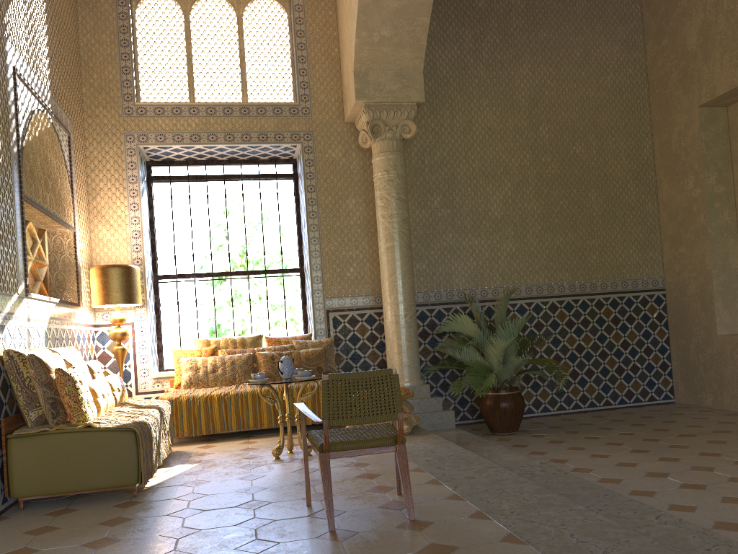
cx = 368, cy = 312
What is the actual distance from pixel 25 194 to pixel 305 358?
4826mm

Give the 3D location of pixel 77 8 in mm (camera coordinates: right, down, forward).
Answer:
(-4971, -5186, 10882)

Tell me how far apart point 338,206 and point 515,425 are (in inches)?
195

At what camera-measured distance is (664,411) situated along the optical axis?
1187cm

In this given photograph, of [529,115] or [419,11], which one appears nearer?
[419,11]

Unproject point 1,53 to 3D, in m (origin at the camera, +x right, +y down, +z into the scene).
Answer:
(-4.04, -2.85, 7.00)

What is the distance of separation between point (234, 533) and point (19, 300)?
394 centimetres

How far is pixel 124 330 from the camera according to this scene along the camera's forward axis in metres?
9.98

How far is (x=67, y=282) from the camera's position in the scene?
9464mm

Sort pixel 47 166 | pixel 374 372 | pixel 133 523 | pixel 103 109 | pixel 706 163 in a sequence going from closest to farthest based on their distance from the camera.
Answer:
1. pixel 374 372
2. pixel 133 523
3. pixel 47 166
4. pixel 103 109
5. pixel 706 163

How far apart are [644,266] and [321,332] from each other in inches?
262

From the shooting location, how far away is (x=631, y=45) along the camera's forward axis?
13.0 m

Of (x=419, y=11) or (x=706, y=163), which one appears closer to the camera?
(x=419, y=11)

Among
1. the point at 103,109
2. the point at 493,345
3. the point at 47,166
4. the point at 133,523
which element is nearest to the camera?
the point at 133,523

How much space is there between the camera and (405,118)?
10.9m

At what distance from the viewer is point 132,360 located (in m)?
10.8

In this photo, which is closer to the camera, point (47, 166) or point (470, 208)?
point (47, 166)

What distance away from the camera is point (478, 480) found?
20.3ft

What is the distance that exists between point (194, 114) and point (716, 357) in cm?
1032

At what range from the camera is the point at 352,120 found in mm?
11624

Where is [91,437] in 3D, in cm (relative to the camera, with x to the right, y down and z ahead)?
(-276, 124, 633)

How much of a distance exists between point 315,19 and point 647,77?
6817 millimetres

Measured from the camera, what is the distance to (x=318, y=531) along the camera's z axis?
494 centimetres
